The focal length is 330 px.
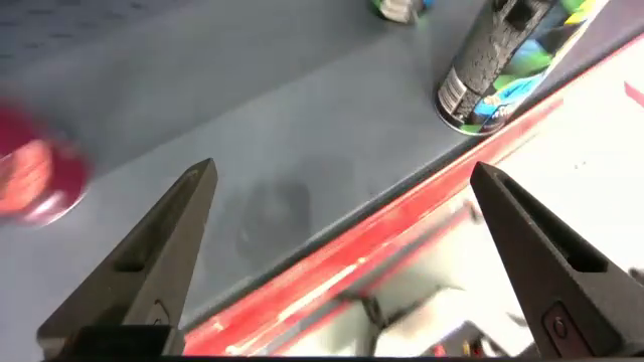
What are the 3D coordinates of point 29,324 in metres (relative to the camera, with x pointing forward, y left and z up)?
(0.219, 0.194, -0.090)

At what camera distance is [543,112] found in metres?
0.310

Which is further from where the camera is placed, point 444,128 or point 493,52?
point 444,128

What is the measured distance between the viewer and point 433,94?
30.6cm

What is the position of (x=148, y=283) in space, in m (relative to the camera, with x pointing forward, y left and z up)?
(0.077, 0.040, -0.022)

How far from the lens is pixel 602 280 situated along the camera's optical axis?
7.6 centimetres

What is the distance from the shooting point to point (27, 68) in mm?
313

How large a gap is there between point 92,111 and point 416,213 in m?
0.301

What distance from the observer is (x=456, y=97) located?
266 millimetres

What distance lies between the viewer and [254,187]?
0.263m

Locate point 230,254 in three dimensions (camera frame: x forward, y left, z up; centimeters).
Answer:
(23.9, 6.5, -4.8)

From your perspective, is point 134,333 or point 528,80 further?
point 528,80

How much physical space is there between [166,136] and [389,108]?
0.652 feet

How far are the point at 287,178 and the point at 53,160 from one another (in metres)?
0.162

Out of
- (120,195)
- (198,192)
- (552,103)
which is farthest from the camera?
(552,103)

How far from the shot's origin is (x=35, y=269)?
0.234m

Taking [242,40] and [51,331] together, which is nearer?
[51,331]

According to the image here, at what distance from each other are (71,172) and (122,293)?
0.223 meters

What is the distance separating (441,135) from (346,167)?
0.090 meters

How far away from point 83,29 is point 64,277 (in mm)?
238

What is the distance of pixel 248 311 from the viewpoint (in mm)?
227

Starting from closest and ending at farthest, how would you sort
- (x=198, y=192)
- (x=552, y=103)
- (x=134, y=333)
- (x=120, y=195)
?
(x=134, y=333)
(x=198, y=192)
(x=120, y=195)
(x=552, y=103)

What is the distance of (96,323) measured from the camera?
6.6cm
